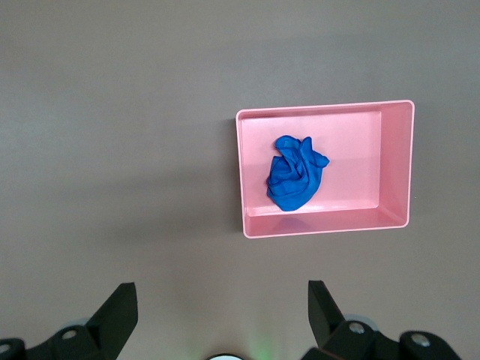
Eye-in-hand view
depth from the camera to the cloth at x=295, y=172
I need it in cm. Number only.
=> 60
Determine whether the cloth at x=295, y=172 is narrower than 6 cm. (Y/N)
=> N.
